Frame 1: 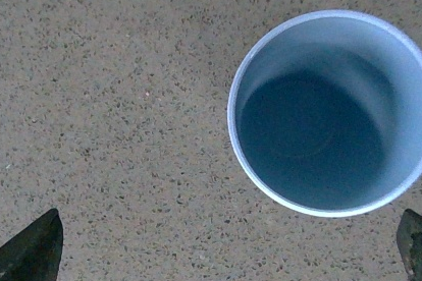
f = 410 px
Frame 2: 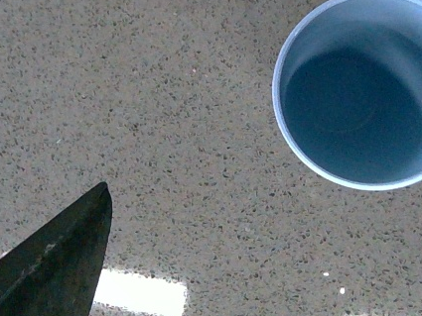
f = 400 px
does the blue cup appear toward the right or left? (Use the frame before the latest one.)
right
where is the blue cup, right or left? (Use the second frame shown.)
right
